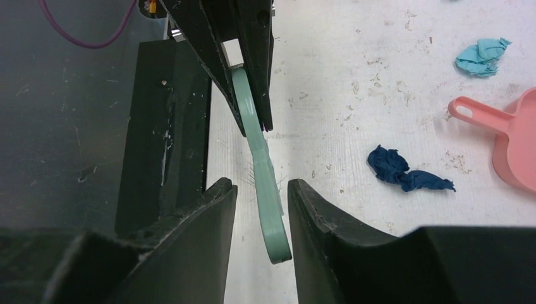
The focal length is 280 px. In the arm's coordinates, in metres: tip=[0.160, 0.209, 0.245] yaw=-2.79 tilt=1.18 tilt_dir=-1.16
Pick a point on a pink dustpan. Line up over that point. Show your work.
Pink dustpan: at (512, 123)
Spot straight below the gripper: (260, 185)
Offset right in the picture ≈ 0.287 m
Offset up in the picture ≈ 0.109 m
Picture right, in the arm's axes = (cos(yaw), sin(yaw)) = (cos(-2.79), sin(-2.79)) = (-0.939, -0.344)
Picture up, in the arm's axes = (-sin(yaw), cos(yaw)) = (0.344, -0.939)
Move = offset right × picture right + offset up × picture up = 0.287 × (-0.939, -0.344) + 0.109 × (0.344, -0.939) = (-0.232, -0.201) m
New position = tip + move = (0.160, 0.209) + (-0.232, -0.201) = (-0.072, 0.008) m
Length of the move = √((-0.232)² + (-0.201)²) = 0.307 m
Lined up already (within 0.02 m)? 0.307 ≥ 0.02, so no
